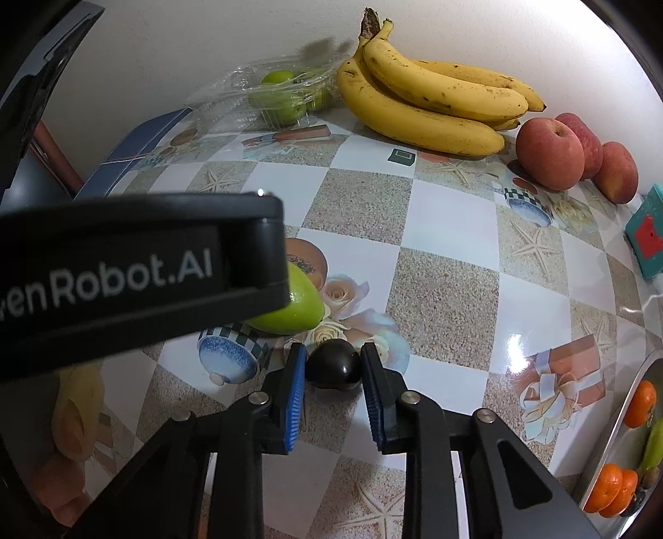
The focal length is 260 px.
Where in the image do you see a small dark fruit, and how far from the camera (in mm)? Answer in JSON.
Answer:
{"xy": [333, 364], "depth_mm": 109}

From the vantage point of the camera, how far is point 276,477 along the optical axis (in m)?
0.105

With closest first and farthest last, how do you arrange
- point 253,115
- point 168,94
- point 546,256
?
point 546,256 → point 253,115 → point 168,94

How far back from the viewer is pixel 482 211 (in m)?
0.153

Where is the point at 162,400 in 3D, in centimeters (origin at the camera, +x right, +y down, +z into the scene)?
(-11.1, 7.6, 12.8)

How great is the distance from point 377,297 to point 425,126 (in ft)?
0.495

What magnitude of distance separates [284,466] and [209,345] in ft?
0.277

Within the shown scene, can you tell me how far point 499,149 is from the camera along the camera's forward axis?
16.1 centimetres

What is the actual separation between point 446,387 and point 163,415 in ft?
0.568

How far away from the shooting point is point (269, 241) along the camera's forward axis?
0.040m

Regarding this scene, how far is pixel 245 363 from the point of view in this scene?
0.135 m

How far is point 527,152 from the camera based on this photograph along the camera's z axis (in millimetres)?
149

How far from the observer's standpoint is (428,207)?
159 millimetres

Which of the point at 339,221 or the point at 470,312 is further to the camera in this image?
the point at 339,221

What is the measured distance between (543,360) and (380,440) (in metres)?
0.120

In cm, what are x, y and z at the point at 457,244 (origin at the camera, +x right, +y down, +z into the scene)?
(8.1, -2.6, 14.5)

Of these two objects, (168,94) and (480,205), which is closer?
(480,205)

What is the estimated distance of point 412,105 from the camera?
17.4 cm
